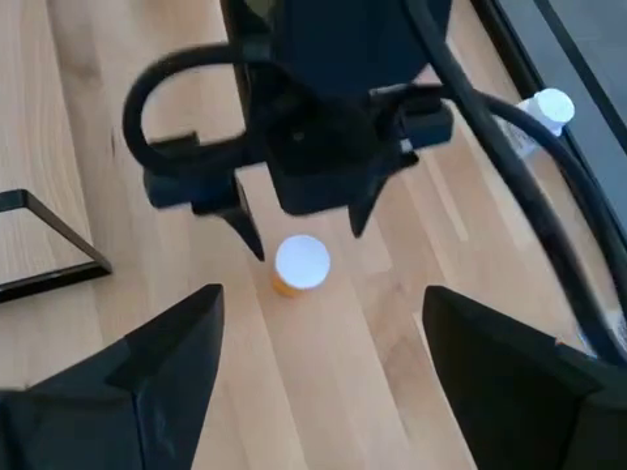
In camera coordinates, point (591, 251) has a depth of 48.9 centimeters.
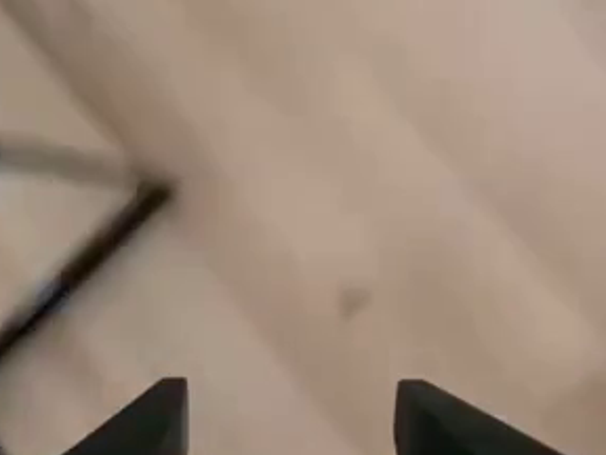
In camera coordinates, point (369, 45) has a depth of 39.3 centimeters.
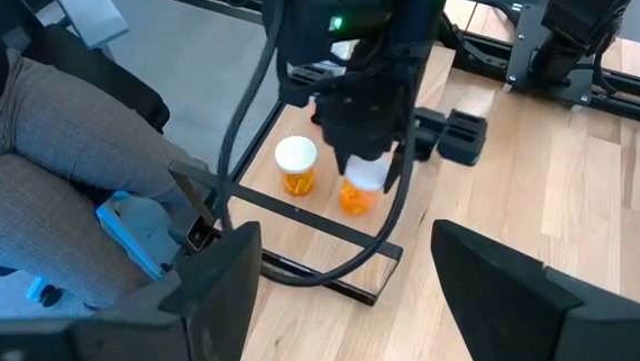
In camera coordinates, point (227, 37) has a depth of 197.1 centimeters.
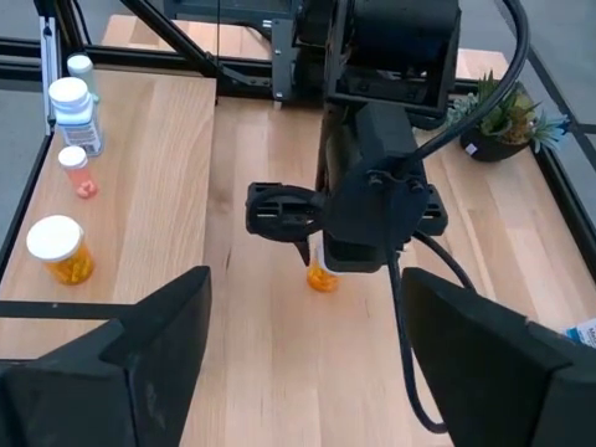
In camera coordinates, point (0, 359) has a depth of 33.8 centimeters.
